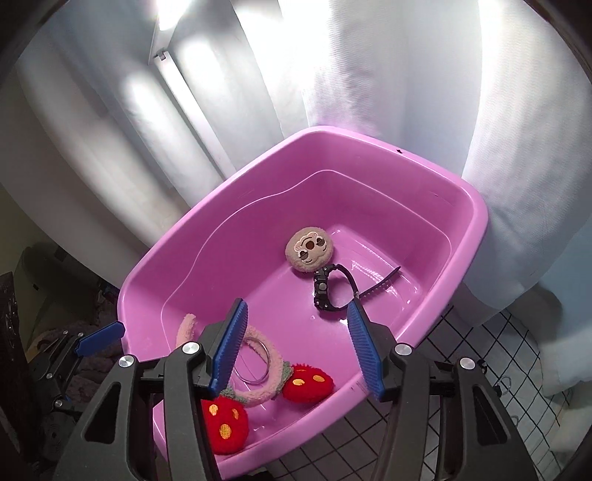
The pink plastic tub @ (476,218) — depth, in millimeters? roughly 138 mm
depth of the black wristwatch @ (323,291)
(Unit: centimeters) roughly 29.3 cm
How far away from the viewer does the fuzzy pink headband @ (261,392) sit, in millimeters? roughly 225 mm
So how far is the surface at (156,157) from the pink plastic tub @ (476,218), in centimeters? roughly 47.0 cm
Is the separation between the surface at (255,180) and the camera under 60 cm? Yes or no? yes
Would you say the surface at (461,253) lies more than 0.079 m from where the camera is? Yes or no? yes
